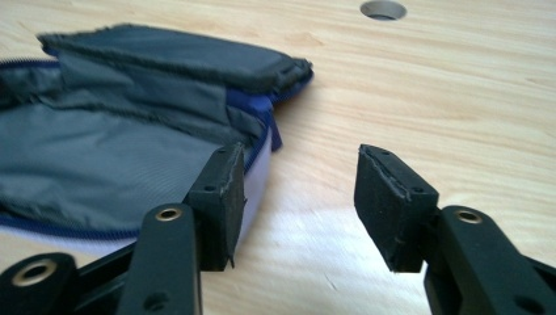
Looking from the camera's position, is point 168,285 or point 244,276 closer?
point 168,285

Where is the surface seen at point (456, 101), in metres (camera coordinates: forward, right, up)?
(0.217, 0.138, 0.043)

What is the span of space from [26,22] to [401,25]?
1.372 feet

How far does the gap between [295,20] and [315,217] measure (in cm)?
23.0

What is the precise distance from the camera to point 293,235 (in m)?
0.157

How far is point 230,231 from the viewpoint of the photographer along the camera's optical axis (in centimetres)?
8.1

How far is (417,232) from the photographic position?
0.077 metres

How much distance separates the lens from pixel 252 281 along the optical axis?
0.471 ft

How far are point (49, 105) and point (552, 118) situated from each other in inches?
14.82

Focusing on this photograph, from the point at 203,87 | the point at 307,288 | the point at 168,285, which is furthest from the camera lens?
the point at 203,87

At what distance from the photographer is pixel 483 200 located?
0.165 metres

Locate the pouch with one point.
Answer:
(131, 151)

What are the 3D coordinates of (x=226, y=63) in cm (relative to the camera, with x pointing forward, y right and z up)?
(18.5, -3.3, 6.2)

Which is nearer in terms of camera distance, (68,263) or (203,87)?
(68,263)

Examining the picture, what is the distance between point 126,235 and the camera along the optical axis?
0.323 feet

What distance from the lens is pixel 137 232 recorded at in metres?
0.097

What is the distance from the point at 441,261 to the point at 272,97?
0.411 feet

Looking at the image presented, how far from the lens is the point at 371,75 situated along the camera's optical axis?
0.242 meters
